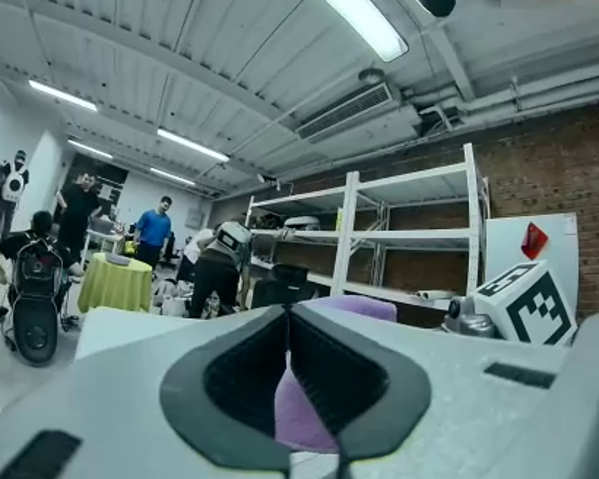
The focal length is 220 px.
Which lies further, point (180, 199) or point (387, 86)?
point (180, 199)

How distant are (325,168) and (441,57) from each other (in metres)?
2.22

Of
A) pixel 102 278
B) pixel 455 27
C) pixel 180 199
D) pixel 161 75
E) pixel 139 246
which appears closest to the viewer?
pixel 455 27

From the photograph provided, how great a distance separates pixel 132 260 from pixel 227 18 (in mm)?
2571

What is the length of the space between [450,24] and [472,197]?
1.34 m

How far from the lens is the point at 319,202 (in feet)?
8.84

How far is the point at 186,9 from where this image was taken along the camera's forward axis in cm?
113.1

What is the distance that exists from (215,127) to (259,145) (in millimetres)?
827

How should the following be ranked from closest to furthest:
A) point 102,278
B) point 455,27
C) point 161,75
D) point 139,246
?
point 455,27 → point 102,278 → point 161,75 → point 139,246

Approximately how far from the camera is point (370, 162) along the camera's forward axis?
106.35 inches

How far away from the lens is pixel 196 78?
5.975ft

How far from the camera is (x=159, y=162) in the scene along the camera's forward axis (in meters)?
4.78

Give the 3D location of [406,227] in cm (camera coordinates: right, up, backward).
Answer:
(110.7, 10.3, -218.8)

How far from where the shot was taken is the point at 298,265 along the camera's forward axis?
335.0 cm

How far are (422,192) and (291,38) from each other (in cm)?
180.7

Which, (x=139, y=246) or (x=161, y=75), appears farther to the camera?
(x=139, y=246)

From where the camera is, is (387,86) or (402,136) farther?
(402,136)

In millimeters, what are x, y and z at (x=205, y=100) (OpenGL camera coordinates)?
(-1287, 1878, -2469)

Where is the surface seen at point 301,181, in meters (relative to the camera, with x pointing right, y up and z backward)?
(0.046, 1.029, -3.860)

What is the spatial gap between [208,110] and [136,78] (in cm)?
112.9

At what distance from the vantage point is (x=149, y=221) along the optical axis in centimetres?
317.9

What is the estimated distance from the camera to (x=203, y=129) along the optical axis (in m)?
3.29

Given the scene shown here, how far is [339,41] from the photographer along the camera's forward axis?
142.4 centimetres
